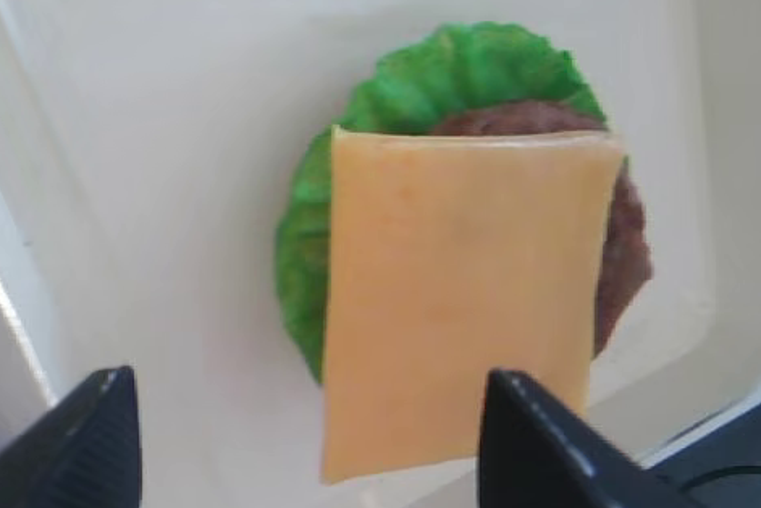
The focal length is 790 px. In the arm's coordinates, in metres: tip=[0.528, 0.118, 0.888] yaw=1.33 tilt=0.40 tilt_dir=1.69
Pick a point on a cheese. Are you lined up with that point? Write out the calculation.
Cheese: at (459, 296)
Going straight down, the gripper lands at: (162, 236)
Error right in the image ~ 0.062 m
Error up in the image ~ -0.009 m
Image right, in the arm's axes = (cos(yaw), sin(yaw)) = (cos(1.33), sin(1.33)) = (0.238, 0.971)
Image up, in the arm's axes = (-sin(yaw), cos(yaw)) = (-0.971, 0.238)
Move = error right * image right + error up * image up = 0.062 * (0.238, 0.971) + (-0.009) * (-0.971, 0.238) = (0.023, 0.058) m
New position = tip + move = (0.528, 0.118) + (0.023, 0.058) = (0.551, 0.176) m
Distance to move = sqrt(0.023**2 + 0.058**2) = 0.062 m
Lined up (within 0.02 m)? 0.062 >= 0.02, so no
